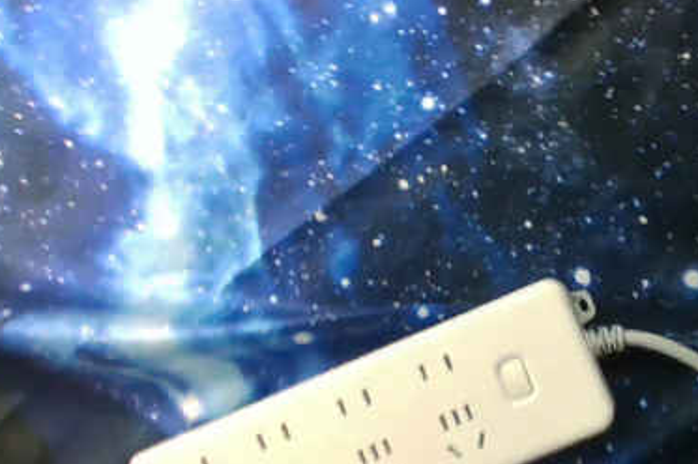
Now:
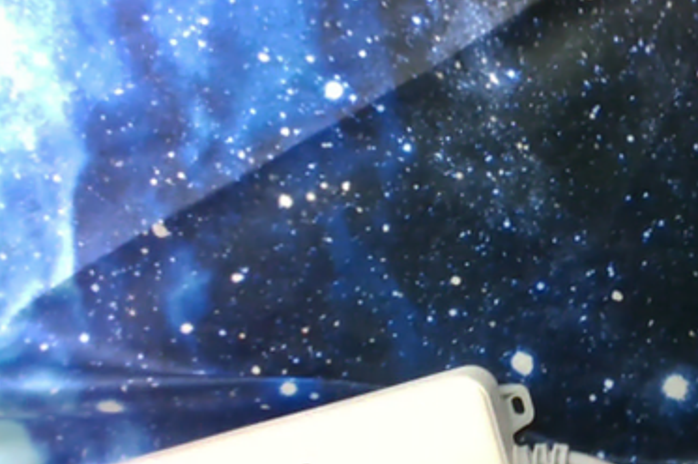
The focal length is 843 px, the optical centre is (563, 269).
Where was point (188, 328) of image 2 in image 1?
[346, 282]
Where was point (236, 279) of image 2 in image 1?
[376, 243]
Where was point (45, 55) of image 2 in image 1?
[225, 104]
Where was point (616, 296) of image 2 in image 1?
[643, 220]
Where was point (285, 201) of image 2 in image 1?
[404, 184]
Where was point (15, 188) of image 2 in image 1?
[214, 199]
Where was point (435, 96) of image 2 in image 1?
[498, 97]
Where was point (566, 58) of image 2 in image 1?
[585, 58]
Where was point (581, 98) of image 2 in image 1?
[599, 84]
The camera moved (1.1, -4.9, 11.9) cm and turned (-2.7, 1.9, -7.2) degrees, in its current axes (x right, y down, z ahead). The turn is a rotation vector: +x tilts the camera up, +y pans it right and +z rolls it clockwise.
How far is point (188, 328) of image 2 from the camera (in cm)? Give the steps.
Same point in image 1: (346, 282)
Lens distortion: small
With the camera's turn undone = (346, 282) rotated by (2.7, -1.9, 7.2) degrees = (318, 213)
Shift in x = 318 − 188 = 130 px
Pixels from centre = 318 − 563 = -245 px
Depth = (focal length × move right − pixels from centre × move ahead) ÷ shift = (843 × 1.1 − (-245) × 11.9) ÷ 130 = (927.3 − (-2915.5)) ÷ 130 = 3842.8 ÷ 130 = 29.6 cm
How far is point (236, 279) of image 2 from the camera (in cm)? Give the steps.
Same point in image 1: (376, 243)
Lens distortion: small
With the camera's turn undone = (376, 243) rotated by (2.7, -1.9, 7.2) degrees = (353, 178)
Shift in x = 353 − 236 = 117 px
Pixels from centre = 353 − 563 = -210 px
Depth = (focal length × move right − pixels from centre × move ahead) ÷ shift = (843 × 1.1 − (-210) × 11.9) ÷ 117 = (927.3 − (-2499)) ÷ 117 = 3426.3 ÷ 117 = 29.3 cm
